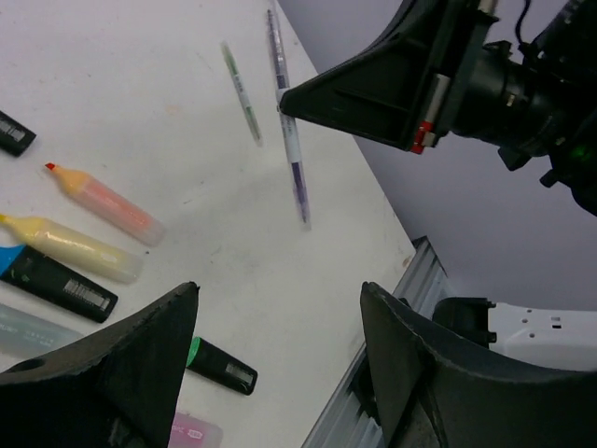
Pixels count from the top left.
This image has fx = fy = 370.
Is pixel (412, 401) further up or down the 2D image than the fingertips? down
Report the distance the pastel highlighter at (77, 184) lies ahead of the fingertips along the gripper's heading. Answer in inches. 5.5 in
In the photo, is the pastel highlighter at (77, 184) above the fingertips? yes
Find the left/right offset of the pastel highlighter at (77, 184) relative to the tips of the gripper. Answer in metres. 0.172 m to the left
